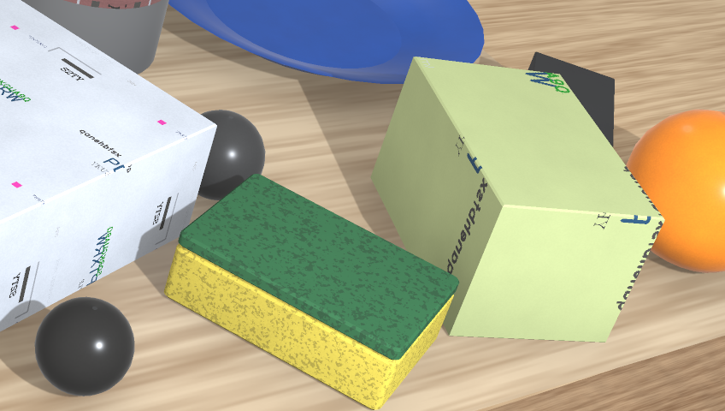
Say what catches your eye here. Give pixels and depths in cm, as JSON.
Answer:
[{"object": "ball", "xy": [85, 346], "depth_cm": 53.1}]

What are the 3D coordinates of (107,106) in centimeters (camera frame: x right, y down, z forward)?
(-10.2, -3.9, 61.1)

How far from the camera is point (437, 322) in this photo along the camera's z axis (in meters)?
0.623

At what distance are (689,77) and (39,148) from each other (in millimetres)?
505

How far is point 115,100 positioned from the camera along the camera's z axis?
617 millimetres

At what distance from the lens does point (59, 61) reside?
0.629m

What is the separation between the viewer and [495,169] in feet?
2.085

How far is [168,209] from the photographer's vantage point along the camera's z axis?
0.629m

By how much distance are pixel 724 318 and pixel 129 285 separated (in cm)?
28.8

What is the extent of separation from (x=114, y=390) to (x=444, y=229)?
0.170 m

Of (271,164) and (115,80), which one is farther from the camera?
(271,164)

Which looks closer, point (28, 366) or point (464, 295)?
point (28, 366)

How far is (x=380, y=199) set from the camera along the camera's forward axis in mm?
724

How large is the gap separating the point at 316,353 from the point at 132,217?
0.091 m

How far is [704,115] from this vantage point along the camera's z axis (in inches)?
28.84

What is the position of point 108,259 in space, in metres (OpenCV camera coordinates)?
(-0.101, 0.021, 0.608)

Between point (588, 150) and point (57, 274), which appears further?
point (588, 150)

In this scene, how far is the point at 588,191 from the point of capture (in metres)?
0.644
